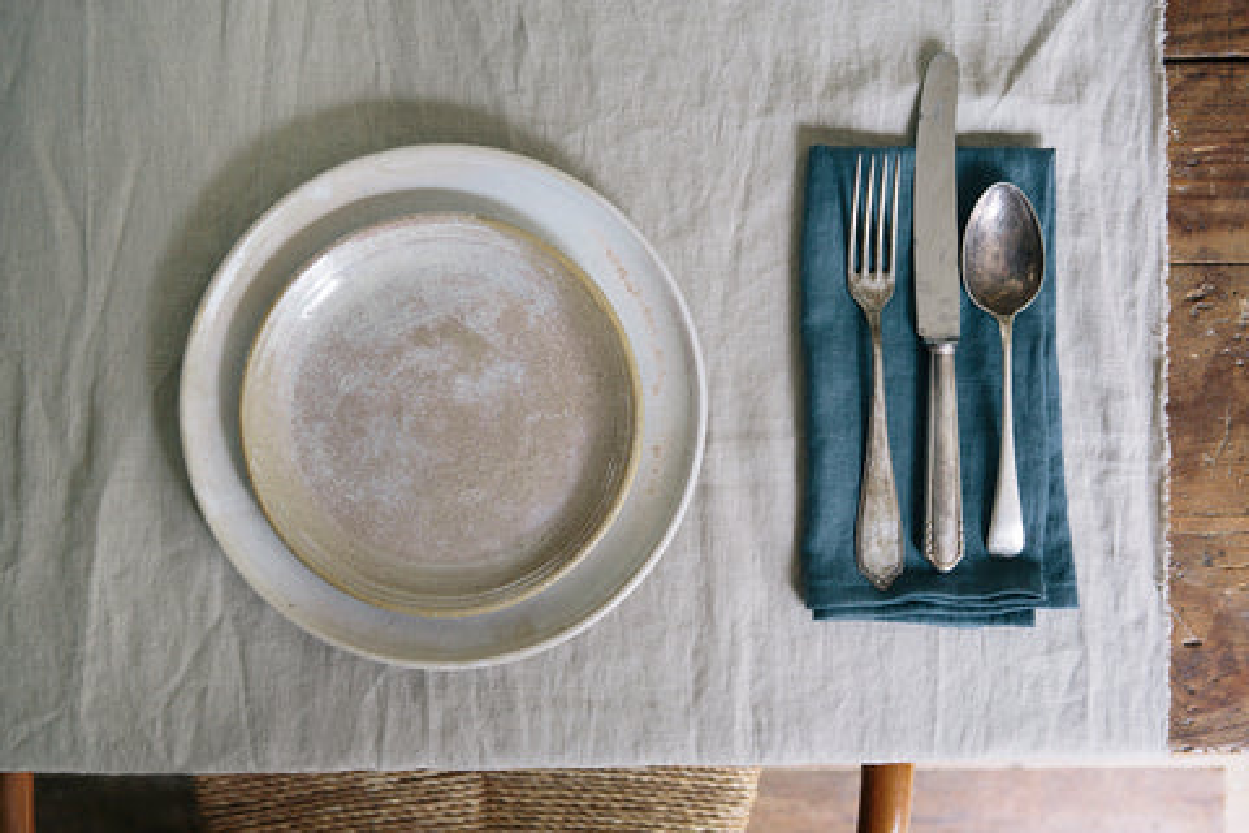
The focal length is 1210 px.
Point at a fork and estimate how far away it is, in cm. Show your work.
Position in the image: (878, 433)
Endpoints: (872, 157), (883, 589)
Apparent size = √((883 − 872)² + (589 − 157)²) = 432 px
Physical size ≈ 21.7 cm
Distance = focal length × physical size ÷ apparent size = 1210 × 21.7 ÷ 432 = 60.8 cm
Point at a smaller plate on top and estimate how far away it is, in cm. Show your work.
Position in the image: (441, 412)
Endpoints: (409, 610), (467, 214)
Apparent size = √((467 − 409)² + (610 − 214)²) = 400 px
Physical size ≈ 19.7 cm
Distance = focal length × physical size ÷ apparent size = 1210 × 19.7 ÷ 400 = 59.6 cm
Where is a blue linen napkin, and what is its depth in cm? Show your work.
Position in the image: (906, 412)
Endpoints: (901, 152), (953, 620)
Apparent size = √((953 − 901)² + (620 − 152)²) = 471 px
Physical size ≈ 24.0 cm
Distance = focal length × physical size ÷ apparent size = 1210 × 24.0 ÷ 471 = 61.7 cm
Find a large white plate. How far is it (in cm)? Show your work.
Position in the image: (539, 219)
Endpoints: (186, 360), (701, 428)
Apparent size = √((701 − 186)² + (428 − 360)²) = 519 px
Physical size ≈ 25.7 cm
Distance = focal length × physical size ÷ apparent size = 1210 × 25.7 ÷ 519 = 59.9 cm
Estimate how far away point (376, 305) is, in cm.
59.4
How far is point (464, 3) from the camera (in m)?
0.627
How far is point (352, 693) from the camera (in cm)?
61.9
